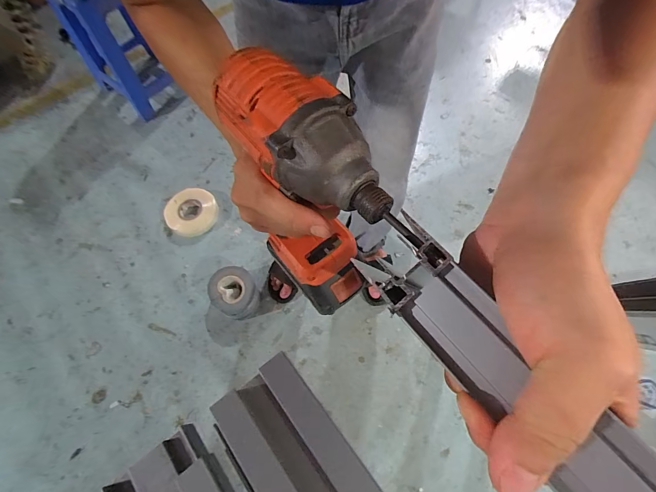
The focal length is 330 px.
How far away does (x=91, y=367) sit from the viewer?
0.974 metres

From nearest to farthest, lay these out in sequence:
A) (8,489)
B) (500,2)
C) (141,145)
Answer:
(8,489) → (141,145) → (500,2)

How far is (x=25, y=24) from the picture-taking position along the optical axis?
1.377m

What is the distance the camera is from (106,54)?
1123mm

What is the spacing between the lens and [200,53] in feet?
1.092

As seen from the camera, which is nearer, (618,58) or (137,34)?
(618,58)

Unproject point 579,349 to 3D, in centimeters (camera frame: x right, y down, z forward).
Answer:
(8.7, 3.6, 11.6)

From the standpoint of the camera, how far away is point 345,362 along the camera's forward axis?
1.000 m

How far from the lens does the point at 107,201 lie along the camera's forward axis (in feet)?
3.991

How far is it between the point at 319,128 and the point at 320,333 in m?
0.876

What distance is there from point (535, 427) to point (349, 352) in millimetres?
931

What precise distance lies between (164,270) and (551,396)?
1.185 metres

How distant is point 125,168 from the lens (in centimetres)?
128.7

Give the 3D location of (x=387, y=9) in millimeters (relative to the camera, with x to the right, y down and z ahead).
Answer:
(85, -341, 482)

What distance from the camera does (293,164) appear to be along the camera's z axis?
0.184m

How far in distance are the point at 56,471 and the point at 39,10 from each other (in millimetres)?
1796

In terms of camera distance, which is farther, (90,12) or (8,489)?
(90,12)

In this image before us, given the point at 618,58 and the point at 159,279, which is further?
the point at 159,279

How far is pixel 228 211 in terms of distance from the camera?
1205 millimetres

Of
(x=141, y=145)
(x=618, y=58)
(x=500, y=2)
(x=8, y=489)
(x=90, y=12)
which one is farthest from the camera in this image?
(x=500, y=2)

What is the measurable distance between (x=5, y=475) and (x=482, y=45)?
2.200 metres

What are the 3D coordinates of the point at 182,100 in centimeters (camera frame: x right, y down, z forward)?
(-61.5, -61.5, 140.8)

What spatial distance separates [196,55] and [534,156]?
317mm
